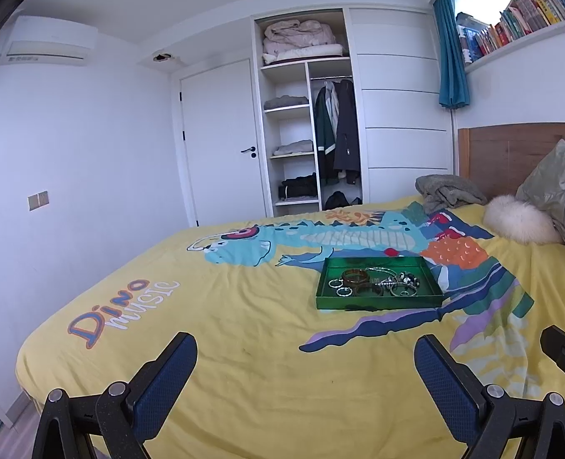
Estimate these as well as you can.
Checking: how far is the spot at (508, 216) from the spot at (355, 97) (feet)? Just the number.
4.7
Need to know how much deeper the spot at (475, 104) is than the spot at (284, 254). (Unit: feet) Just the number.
0.8
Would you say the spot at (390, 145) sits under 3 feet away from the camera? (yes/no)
no
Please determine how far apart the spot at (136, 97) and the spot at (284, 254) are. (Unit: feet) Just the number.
7.4
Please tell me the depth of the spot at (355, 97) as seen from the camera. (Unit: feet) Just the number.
5.3
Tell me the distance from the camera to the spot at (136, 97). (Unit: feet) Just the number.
6.4
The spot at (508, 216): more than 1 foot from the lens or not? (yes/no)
yes
